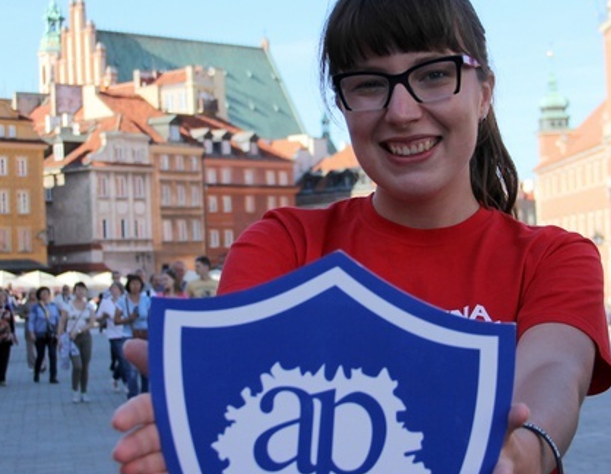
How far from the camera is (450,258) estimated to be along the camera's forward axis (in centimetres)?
258

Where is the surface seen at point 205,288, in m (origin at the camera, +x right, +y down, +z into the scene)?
(-1.68, 0.87, 23.74)

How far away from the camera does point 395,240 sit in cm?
258

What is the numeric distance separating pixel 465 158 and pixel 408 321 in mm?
692

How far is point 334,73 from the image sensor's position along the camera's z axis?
2.52 meters

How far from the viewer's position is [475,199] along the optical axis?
9.17ft

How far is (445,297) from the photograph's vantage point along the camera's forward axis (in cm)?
253

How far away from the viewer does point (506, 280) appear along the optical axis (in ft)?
8.30

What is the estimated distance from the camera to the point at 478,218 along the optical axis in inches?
104

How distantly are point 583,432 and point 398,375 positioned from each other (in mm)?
11950

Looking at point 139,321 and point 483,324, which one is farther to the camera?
point 139,321

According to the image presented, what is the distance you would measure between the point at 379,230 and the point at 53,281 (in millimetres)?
60660

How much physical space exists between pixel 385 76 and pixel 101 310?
18609 mm

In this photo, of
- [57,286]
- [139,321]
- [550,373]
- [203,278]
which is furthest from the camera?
[57,286]

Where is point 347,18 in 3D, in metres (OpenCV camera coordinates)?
(0.07, -0.38, 2.48)

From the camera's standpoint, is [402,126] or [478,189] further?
[478,189]

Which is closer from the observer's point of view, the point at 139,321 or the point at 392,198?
the point at 392,198

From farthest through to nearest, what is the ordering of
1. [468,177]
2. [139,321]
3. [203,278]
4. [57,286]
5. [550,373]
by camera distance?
1. [57,286]
2. [203,278]
3. [139,321]
4. [468,177]
5. [550,373]

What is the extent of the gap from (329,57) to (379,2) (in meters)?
0.15

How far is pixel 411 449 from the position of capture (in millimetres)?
1884

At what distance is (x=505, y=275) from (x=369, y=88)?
0.41 meters

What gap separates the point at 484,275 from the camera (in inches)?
99.9

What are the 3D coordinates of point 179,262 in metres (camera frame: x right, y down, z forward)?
(-1.85, 0.38, 20.77)
